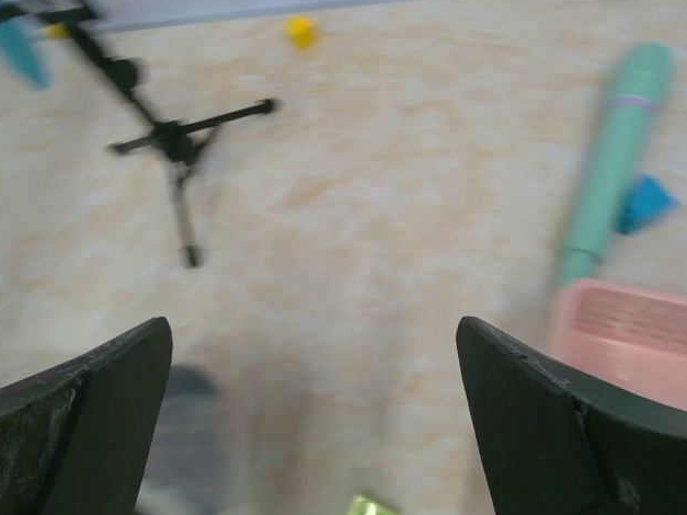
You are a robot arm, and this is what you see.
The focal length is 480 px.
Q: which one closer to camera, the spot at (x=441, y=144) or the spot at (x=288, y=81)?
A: spot at (x=441, y=144)
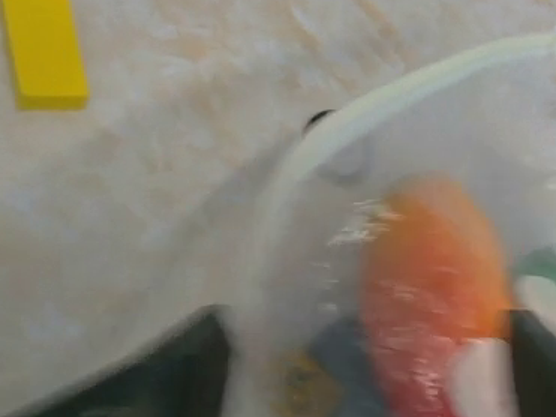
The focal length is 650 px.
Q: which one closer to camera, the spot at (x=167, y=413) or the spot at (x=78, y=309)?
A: spot at (x=167, y=413)
